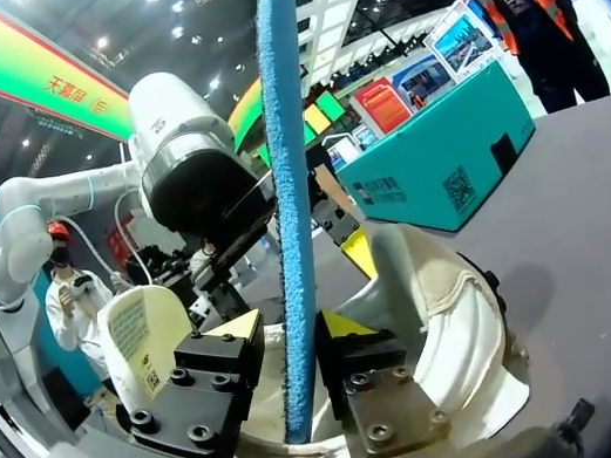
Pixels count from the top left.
distance camera to the spot at (502, 216):
21 cm
the spot at (418, 178) z distance from camera:
28 cm
the spot at (328, 46) depth estimate:
662 cm
how much farther the spot at (157, 48) is than the spot at (87, 279):
293 cm
direct distance the spot at (87, 279)–the spot at (157, 48):
583 cm
the spot at (400, 36) depth estimate:
640 cm
